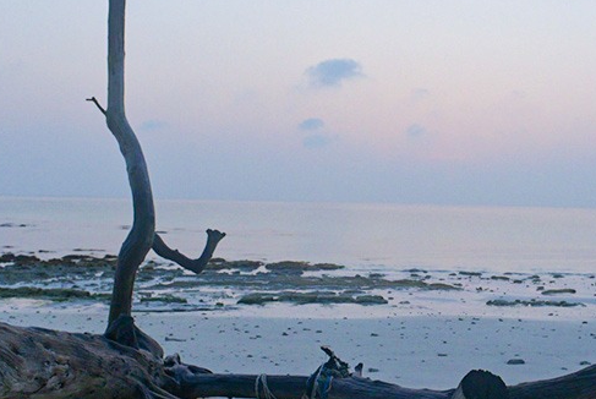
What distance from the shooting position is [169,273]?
27050mm

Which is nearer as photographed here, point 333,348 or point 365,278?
point 333,348

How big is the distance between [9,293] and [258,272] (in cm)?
1045

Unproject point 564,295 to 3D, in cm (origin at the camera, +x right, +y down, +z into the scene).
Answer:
(660, 238, 2121)

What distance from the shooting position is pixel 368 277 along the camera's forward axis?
26.8 m

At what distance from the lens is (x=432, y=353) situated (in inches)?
438

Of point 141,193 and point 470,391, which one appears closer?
point 470,391

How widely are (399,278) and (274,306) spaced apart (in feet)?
31.7

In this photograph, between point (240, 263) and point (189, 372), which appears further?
point (240, 263)

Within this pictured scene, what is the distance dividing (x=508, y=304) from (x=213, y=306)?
6491 millimetres

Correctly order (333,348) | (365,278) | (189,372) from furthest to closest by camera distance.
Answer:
1. (365,278)
2. (333,348)
3. (189,372)

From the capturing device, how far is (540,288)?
2328 centimetres

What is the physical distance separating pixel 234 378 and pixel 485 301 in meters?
13.4

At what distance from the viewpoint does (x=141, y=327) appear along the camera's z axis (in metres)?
13.6

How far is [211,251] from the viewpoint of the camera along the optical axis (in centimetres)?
850

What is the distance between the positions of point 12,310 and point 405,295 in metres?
9.25

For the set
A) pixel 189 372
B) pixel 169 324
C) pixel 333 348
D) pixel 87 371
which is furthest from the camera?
pixel 169 324

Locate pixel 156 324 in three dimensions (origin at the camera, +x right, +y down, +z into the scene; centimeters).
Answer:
(-234, 207, 1413)

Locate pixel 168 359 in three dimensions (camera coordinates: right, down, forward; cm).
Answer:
(-112, 138, 744)

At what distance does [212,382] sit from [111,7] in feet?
12.8

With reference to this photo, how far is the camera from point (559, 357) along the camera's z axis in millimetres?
10901

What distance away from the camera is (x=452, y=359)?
34.8ft

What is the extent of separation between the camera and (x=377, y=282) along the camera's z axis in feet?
80.2
